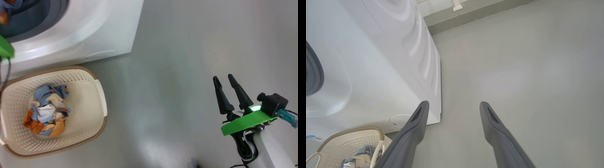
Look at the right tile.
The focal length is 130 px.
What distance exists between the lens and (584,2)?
0.63 meters

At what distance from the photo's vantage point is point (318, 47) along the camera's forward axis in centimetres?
22.5

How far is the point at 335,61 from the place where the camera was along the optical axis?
0.801 ft

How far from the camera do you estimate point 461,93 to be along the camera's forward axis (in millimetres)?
525

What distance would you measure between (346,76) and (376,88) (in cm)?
6.5

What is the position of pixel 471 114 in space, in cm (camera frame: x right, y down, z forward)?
(5.7, 10.7, 45.9)

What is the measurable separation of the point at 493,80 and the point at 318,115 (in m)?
0.60

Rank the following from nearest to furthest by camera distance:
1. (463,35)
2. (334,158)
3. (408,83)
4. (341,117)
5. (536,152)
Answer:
(408,83) < (536,152) < (341,117) < (334,158) < (463,35)

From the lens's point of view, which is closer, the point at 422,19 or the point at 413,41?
the point at 413,41

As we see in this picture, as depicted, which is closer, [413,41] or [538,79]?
[413,41]

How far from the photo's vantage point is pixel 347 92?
0.996 feet

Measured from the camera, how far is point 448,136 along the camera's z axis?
433mm

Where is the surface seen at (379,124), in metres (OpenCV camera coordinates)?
(-0.260, 0.139, 0.430)

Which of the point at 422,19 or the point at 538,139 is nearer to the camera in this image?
the point at 538,139

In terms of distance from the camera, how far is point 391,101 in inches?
13.31

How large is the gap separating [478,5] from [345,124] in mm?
917

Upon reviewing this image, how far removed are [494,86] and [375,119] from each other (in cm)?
43.2

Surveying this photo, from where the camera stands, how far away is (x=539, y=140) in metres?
0.35

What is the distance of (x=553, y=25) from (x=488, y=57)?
34.0 centimetres

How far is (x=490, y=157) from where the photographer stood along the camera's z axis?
361mm

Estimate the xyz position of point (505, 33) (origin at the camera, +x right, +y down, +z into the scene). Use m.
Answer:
(0.260, -0.266, 0.678)

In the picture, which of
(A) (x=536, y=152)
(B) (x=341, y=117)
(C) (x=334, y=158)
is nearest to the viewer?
(A) (x=536, y=152)

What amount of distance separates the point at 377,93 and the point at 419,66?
13.6 centimetres
